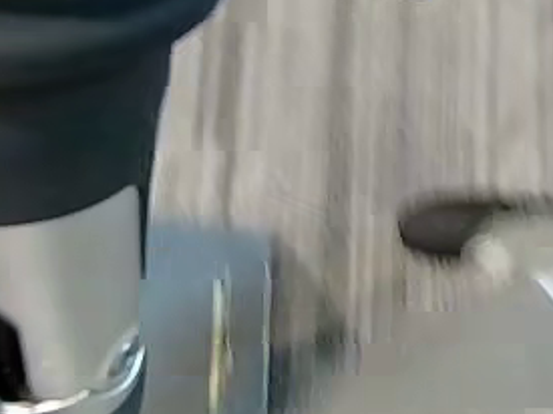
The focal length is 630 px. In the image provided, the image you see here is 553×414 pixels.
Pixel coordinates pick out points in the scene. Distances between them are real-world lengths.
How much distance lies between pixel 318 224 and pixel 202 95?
0.602 ft

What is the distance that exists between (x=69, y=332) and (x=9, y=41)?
36 mm

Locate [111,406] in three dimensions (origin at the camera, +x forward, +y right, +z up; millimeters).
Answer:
(90, -21, -26)

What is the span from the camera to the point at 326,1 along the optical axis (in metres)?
0.640

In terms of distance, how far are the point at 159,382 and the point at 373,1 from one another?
435 mm

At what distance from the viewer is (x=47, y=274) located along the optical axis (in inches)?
2.89

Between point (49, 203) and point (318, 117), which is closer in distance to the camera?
point (49, 203)

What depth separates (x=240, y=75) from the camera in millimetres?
658

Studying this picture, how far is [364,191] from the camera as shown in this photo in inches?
24.22

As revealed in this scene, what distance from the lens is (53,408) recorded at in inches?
3.32

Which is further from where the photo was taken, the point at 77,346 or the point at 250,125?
the point at 250,125

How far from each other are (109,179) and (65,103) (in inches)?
0.43

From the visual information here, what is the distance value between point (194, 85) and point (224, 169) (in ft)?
0.317

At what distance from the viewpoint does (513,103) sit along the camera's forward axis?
585 mm

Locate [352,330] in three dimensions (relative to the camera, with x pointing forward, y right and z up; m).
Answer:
(0.610, 0.074, -0.116)

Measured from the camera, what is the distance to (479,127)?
59.1cm

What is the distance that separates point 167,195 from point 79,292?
60.0 cm

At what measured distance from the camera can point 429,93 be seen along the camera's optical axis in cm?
60.5

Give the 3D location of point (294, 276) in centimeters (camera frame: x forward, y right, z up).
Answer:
(62.8, 1.9, -6.6)

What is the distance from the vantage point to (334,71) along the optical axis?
63.1 cm

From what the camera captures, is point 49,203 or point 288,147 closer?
point 49,203
